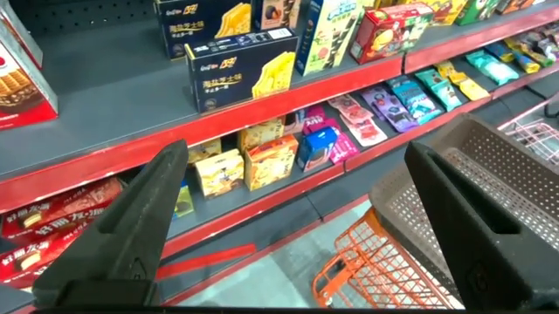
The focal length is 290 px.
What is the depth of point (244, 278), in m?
1.132
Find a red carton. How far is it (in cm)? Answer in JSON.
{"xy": [395, 24], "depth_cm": 50.4}
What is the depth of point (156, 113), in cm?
42.0
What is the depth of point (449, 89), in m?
1.148
